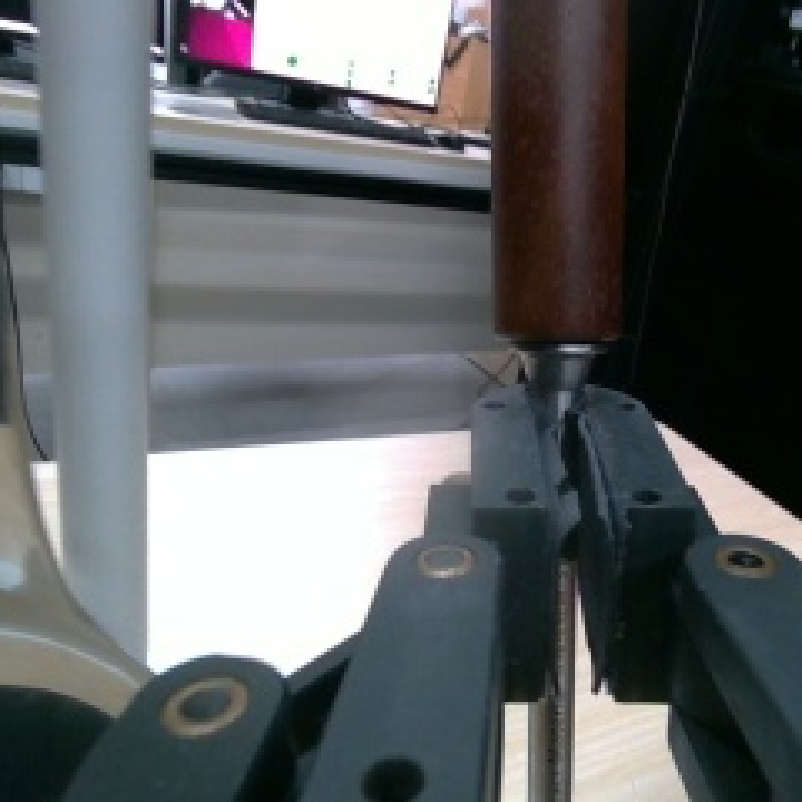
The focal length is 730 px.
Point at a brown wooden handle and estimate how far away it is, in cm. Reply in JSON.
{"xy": [559, 38], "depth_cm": 9.4}
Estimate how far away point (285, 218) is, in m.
1.472
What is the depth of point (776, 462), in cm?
140.5
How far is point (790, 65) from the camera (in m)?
1.267
